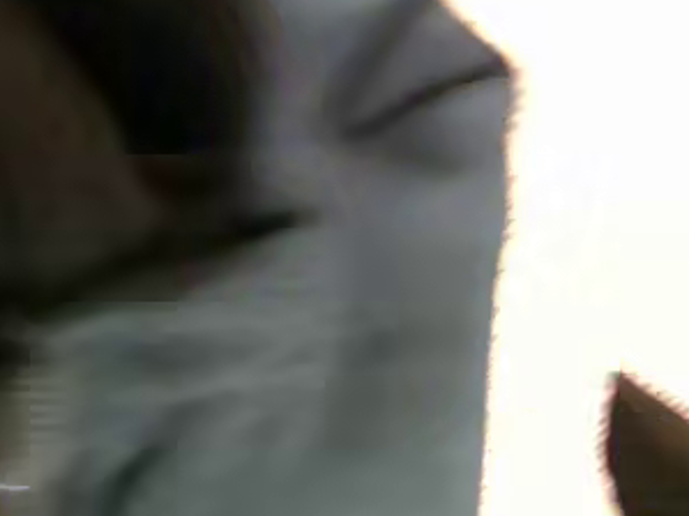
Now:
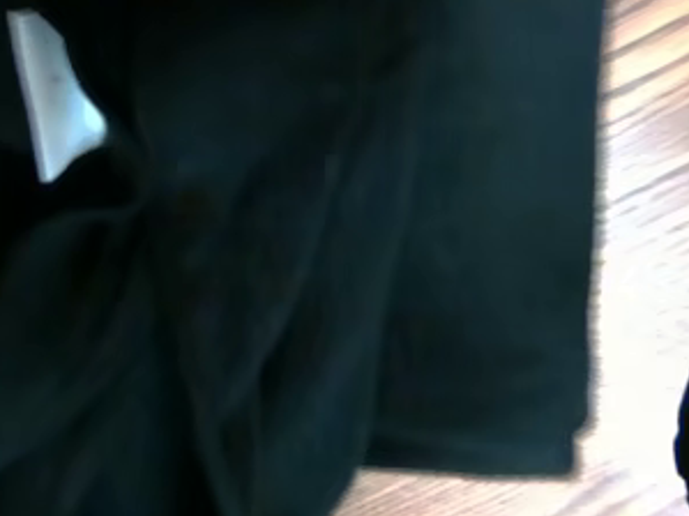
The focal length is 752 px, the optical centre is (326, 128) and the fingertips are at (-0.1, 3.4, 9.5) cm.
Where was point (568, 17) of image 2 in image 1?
[479, 277]
